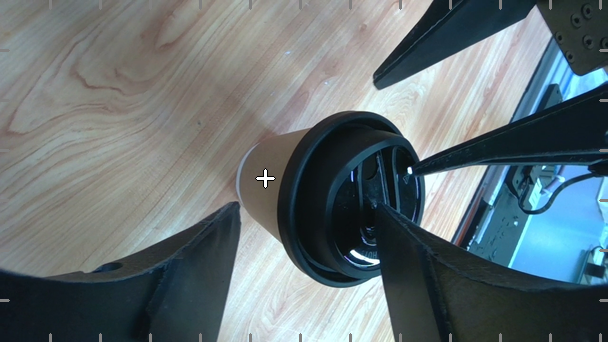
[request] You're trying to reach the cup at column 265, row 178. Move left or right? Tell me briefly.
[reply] Left, no doubt.
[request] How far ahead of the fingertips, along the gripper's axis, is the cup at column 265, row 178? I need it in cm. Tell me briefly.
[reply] Looks like 2.0 centimeters.
